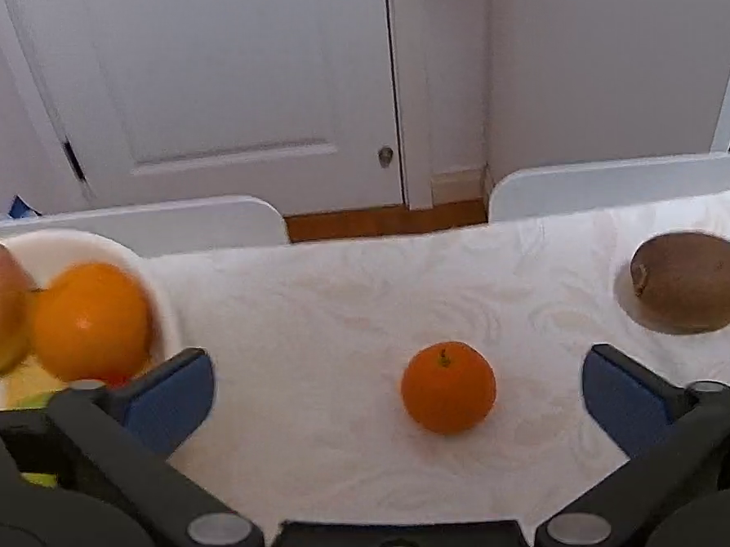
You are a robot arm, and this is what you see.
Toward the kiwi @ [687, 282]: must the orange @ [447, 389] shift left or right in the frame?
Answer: right
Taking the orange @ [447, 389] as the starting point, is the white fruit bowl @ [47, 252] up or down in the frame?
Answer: up
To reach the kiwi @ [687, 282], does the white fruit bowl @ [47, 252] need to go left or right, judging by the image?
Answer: right
